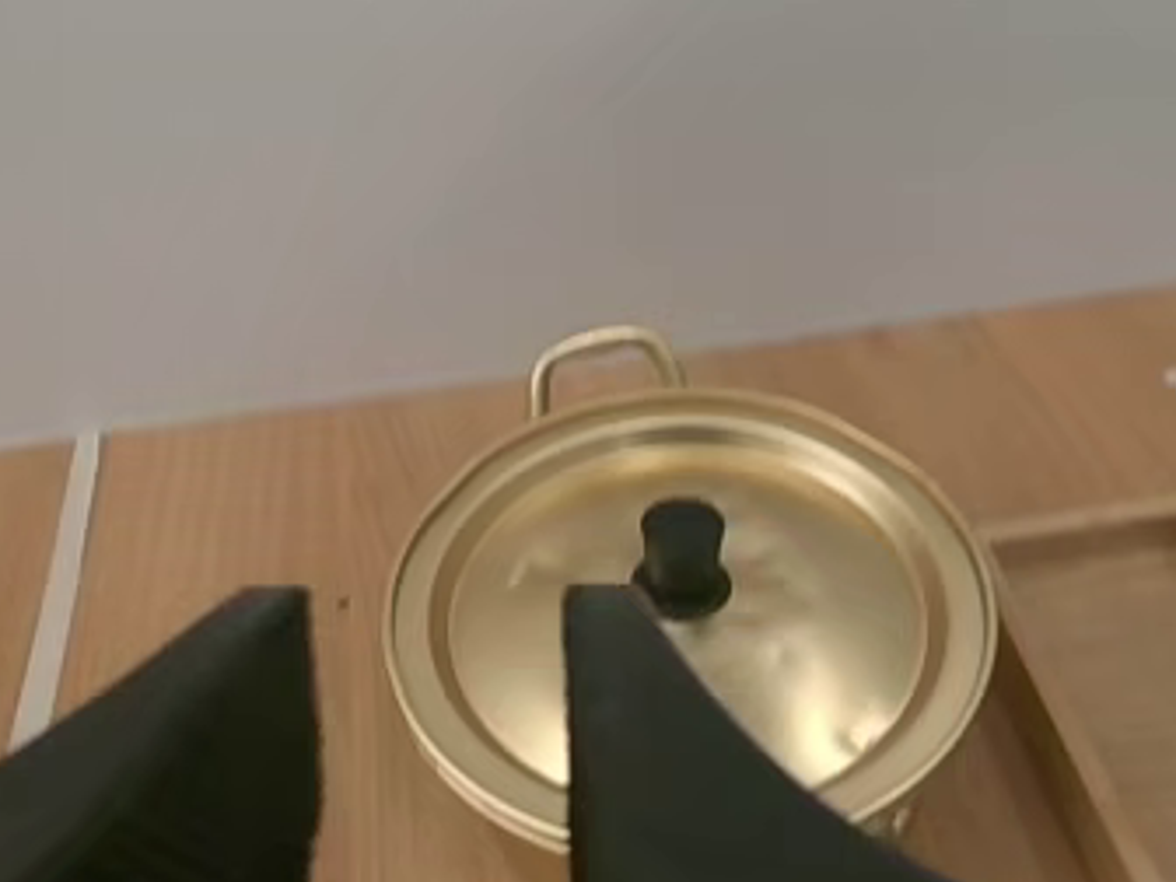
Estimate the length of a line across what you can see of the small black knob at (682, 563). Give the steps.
Real size: about 3.1 cm
Opposite edges: (682, 502), (682, 617)
Apparent size = 617 - 502 = 115 px
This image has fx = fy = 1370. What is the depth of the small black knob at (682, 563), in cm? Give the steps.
Depth = focal length * real size / apparent size = 1370 * 3.1 / 115 = 36.9 cm
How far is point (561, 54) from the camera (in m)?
0.50
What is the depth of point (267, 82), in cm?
49.0
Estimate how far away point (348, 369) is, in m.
0.57
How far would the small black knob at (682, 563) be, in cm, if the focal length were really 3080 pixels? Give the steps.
Depth = focal length * real size / apparent size = 3080 * 3.1 / 115 = 83.0 cm
